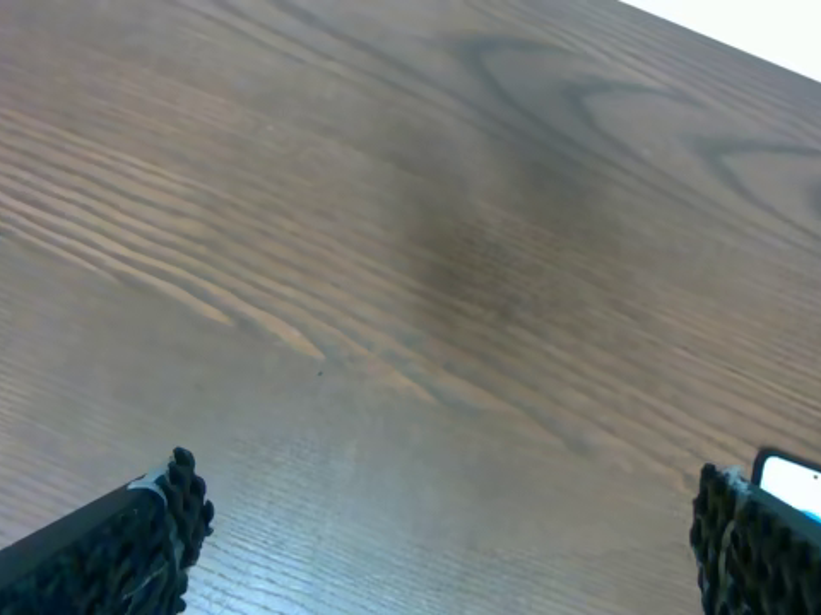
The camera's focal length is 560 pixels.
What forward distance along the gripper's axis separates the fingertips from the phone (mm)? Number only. 197
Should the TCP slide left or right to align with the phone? right
